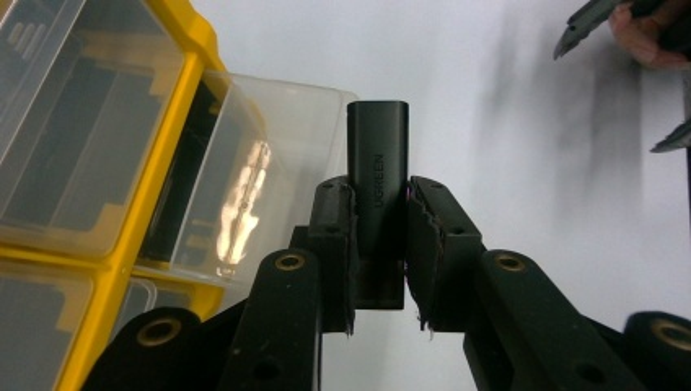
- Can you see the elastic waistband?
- No.
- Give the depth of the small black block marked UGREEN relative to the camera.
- 0.098 meters.
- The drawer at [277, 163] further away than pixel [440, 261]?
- Yes.
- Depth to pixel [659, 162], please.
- 0.279 meters.
